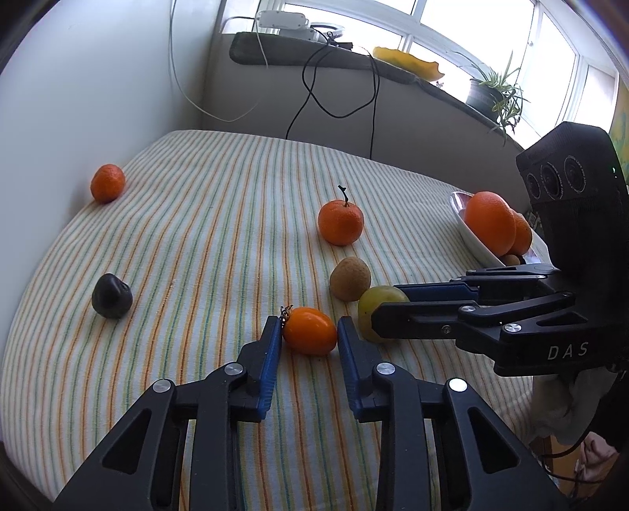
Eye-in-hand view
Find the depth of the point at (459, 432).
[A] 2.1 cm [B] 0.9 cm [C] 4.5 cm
C
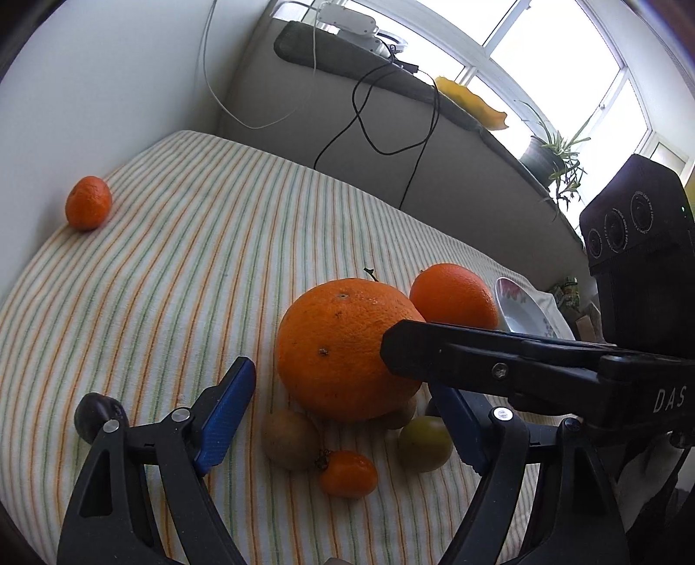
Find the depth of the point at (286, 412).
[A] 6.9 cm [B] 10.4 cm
B
